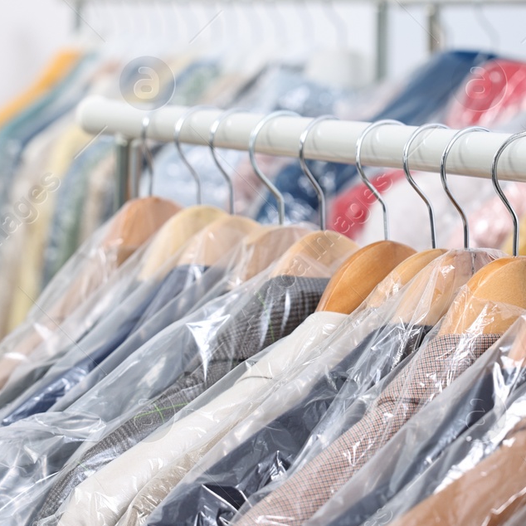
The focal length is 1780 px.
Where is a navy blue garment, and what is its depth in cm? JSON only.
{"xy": [400, 109], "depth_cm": 215.1}
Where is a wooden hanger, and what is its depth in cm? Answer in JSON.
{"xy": [501, 294], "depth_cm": 137.5}
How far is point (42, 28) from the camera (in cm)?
288.6
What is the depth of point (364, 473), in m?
1.292
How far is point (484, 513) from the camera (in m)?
1.248
